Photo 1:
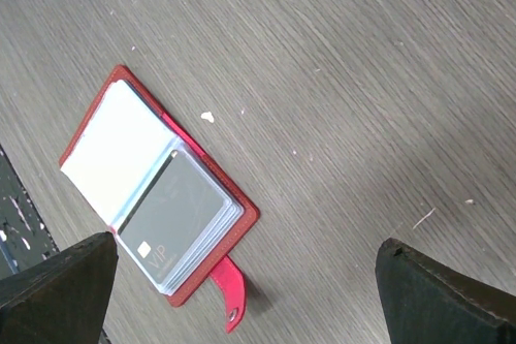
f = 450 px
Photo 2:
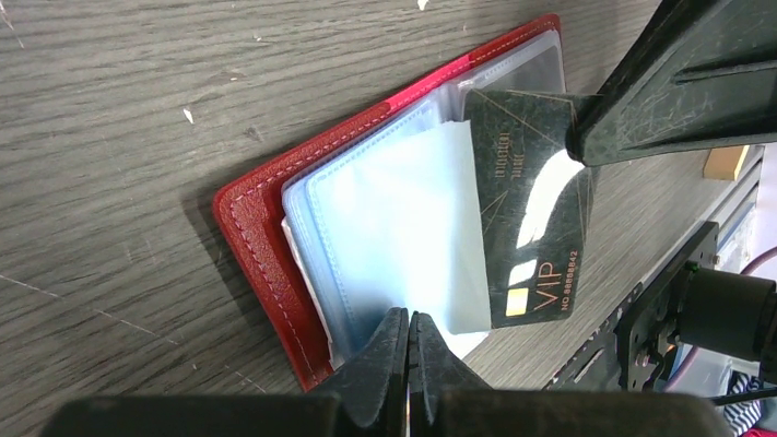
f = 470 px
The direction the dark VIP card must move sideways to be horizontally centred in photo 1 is right.
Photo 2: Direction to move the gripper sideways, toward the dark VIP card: right.
